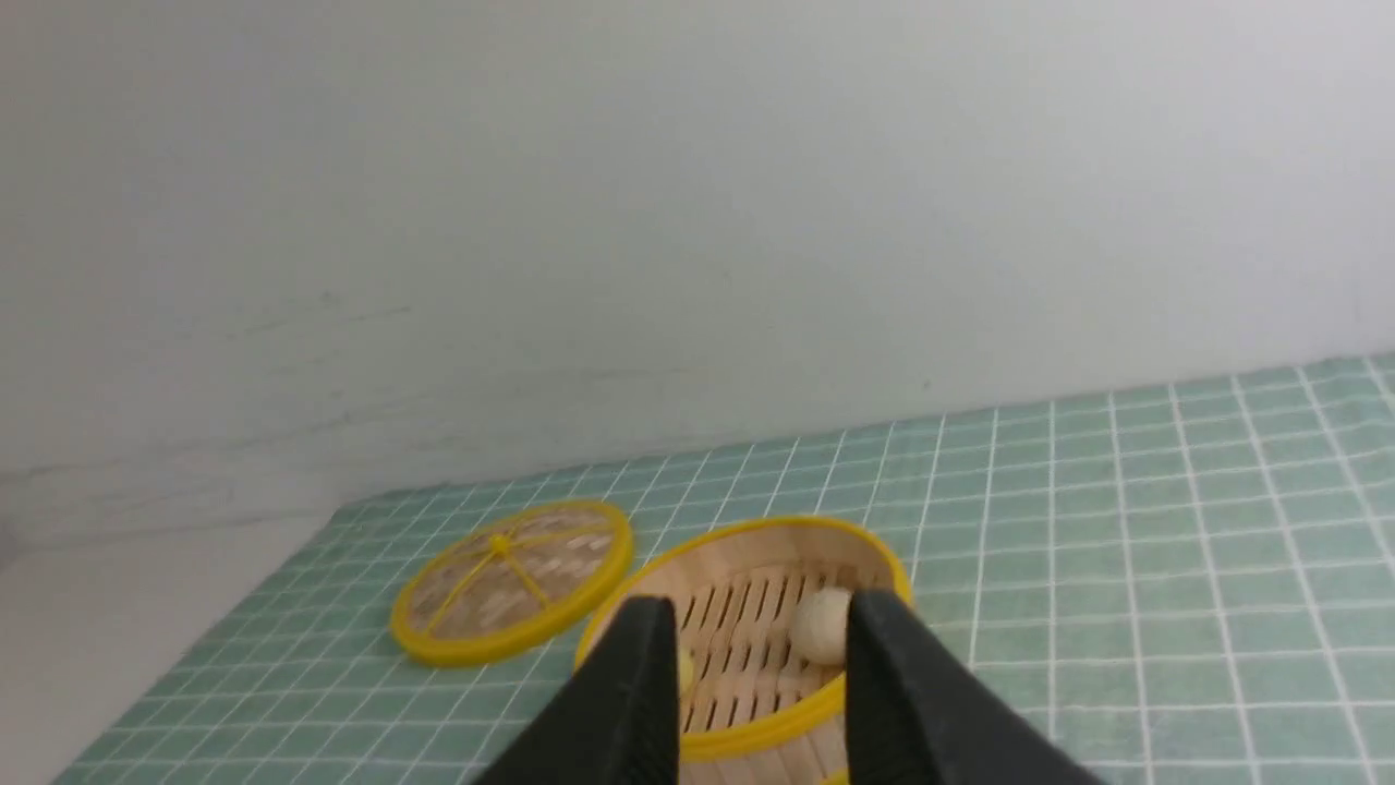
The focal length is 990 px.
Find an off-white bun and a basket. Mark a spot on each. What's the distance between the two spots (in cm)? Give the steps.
Off-white bun: at (821, 625), depth ≈ 61.7 cm
Basket: at (751, 736), depth ≈ 54.1 cm
Offset across the image ≈ 6.4 cm
Depth offset = 61.7 − 54.1 = 7.6 cm
Total distance = √(offset across the image² + depth offset²) = √(6.4² + 7.6²) = 9.9 cm
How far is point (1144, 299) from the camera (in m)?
0.825
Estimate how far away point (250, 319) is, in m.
1.106
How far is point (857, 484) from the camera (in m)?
0.877
